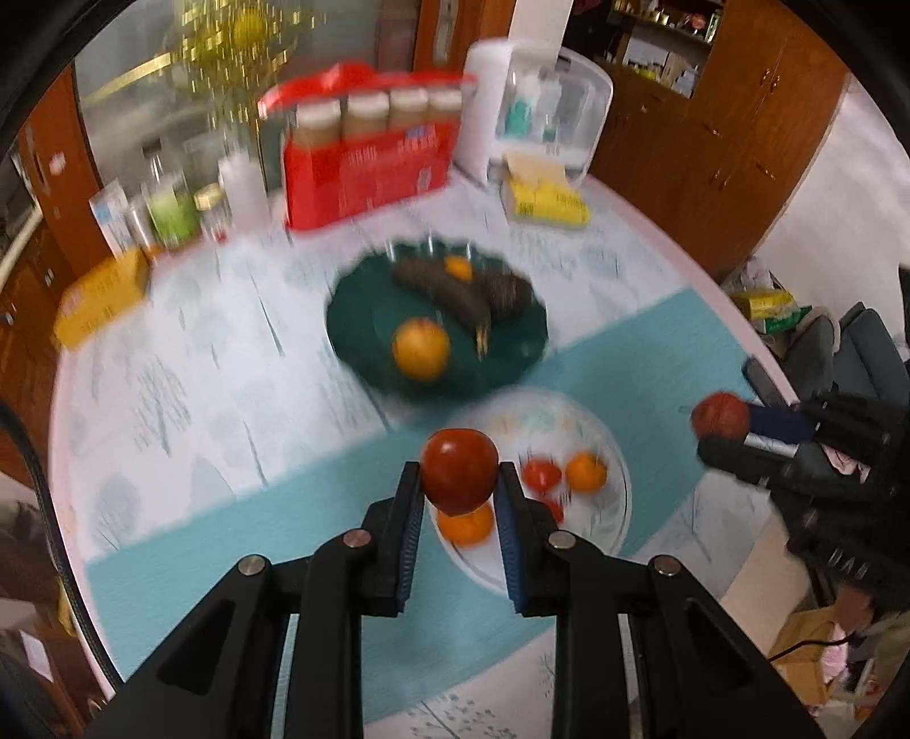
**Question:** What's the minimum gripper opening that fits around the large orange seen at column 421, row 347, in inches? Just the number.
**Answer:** 2.1

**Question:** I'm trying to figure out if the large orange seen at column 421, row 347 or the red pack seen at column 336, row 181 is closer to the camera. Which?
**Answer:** large orange

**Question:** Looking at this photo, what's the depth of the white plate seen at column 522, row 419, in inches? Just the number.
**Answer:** 13.3

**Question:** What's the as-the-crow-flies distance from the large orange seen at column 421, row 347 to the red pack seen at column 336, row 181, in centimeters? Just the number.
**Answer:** 28.1

